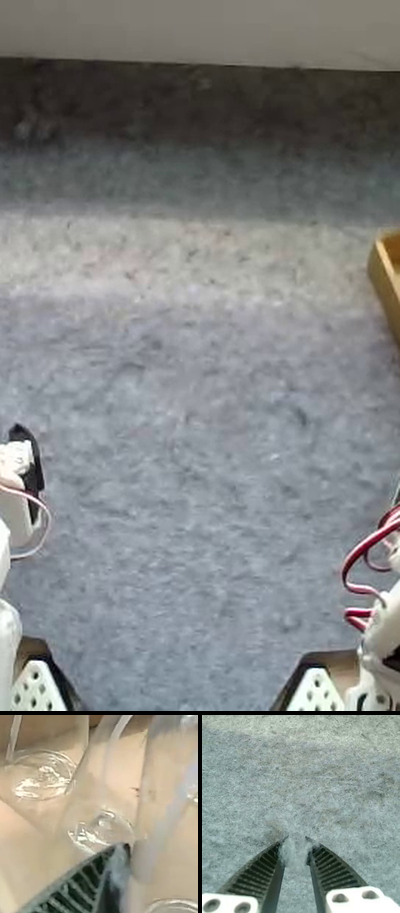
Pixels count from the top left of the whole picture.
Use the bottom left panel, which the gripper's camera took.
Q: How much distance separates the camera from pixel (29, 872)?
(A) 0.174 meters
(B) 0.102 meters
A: A
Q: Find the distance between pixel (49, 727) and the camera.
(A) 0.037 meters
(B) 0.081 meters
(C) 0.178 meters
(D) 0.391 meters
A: C
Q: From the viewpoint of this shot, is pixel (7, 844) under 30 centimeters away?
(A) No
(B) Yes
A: B
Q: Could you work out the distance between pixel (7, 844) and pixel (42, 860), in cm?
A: 1.6 centimeters
